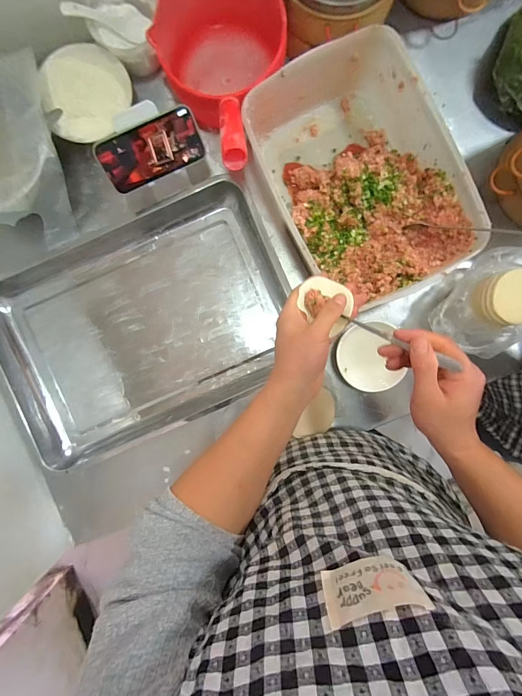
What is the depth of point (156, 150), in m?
0.49
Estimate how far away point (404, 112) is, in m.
0.47
